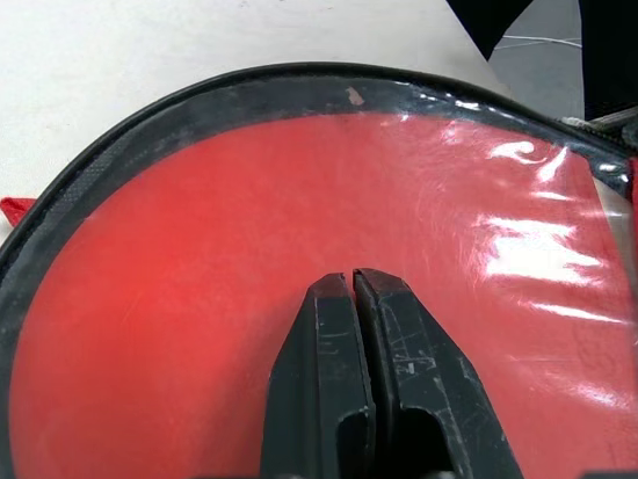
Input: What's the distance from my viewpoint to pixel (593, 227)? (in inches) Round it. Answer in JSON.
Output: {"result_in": 5}
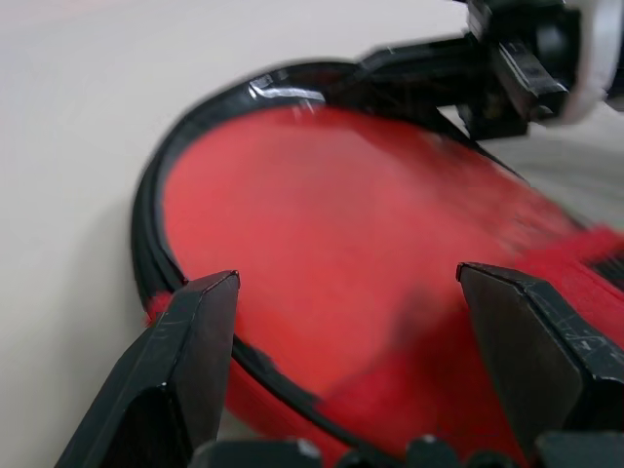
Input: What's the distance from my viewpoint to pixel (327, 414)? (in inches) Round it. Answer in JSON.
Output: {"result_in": 4}
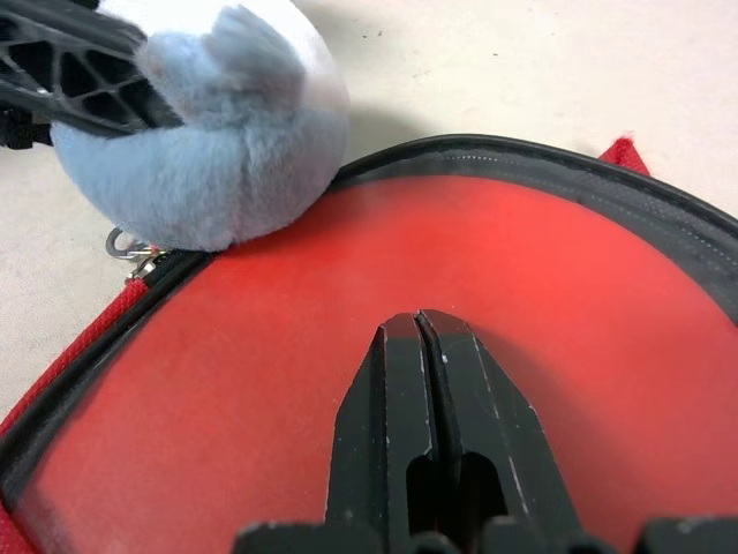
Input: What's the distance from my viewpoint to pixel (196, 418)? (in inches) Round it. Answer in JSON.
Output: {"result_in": 4}
